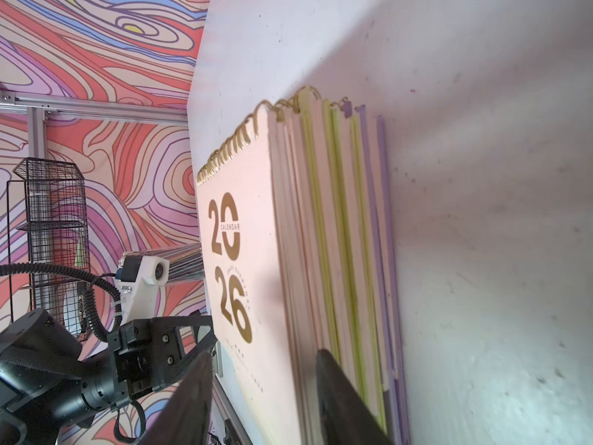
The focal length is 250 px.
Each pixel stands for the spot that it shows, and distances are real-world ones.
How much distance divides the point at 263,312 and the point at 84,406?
0.917 ft

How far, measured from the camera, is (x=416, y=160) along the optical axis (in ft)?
0.44

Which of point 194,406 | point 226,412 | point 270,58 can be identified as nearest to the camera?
point 194,406

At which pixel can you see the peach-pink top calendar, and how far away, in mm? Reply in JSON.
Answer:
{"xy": [245, 308], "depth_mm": 142}

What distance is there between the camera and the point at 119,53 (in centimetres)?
50.4

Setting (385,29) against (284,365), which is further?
(385,29)

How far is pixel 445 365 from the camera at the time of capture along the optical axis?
0.434 ft

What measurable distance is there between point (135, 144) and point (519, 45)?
0.82 meters

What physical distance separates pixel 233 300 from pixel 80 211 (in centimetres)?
66.6

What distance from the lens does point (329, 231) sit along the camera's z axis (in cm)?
12.0

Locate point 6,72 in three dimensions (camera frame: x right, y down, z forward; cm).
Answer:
(-65.8, -31.9, 48.4)

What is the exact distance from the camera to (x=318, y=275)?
11.4 centimetres

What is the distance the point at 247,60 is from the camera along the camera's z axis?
300 millimetres

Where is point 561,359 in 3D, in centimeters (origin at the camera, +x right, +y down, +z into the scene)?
(9.1, 4.4, 9.9)

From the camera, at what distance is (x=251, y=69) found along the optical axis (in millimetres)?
294

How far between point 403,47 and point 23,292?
0.82m

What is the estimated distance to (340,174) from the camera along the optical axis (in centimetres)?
12.2

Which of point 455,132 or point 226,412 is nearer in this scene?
point 455,132
